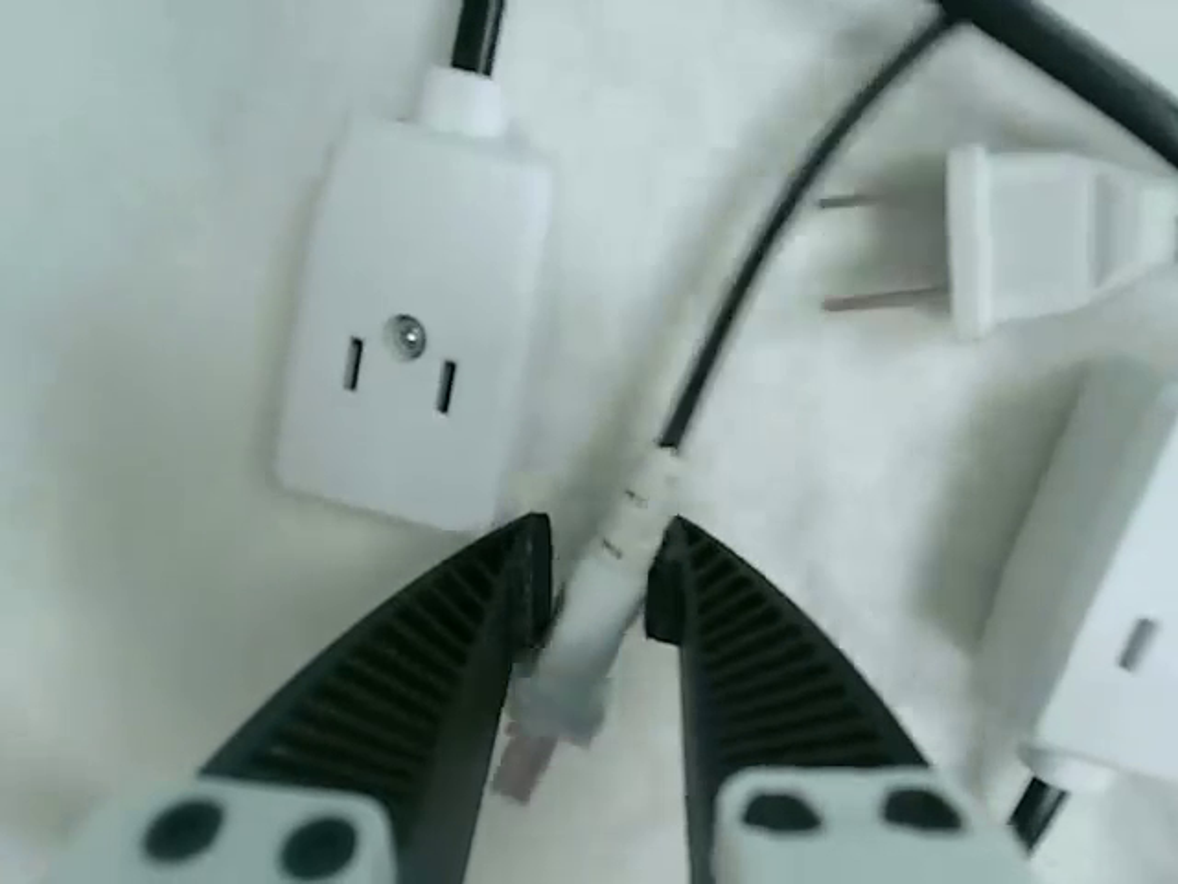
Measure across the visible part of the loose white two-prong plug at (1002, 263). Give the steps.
True size ~ 2.1 cm
Edge pixels: (998, 325), (1012, 153)
Size in pixels = sqrt((1012 - 998)**2 + (325 - 153)**2) = 173 px
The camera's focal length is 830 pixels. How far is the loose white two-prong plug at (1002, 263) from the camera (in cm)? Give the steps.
Depth = focal length * true size / size in pixels = 830 * 2.1 / 173 = 10.1 cm
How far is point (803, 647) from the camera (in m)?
0.097
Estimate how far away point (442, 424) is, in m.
0.120
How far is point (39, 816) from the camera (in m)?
0.158
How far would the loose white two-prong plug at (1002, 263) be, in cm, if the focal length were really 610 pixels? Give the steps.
Depth = focal length * true size / size in pixels = 610 * 2.1 / 173 = 7.4 cm
